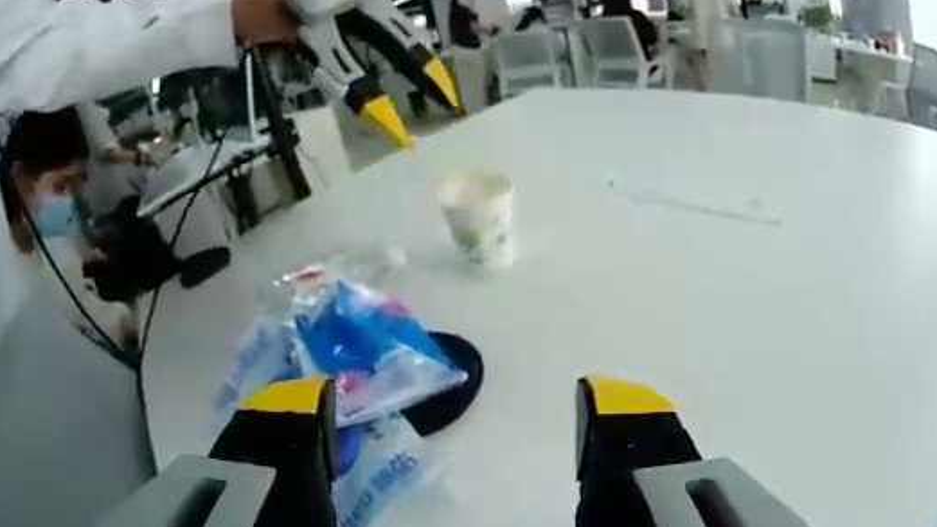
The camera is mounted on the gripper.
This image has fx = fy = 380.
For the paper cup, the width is 62 millimeters.
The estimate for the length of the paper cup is 93 millimeters.
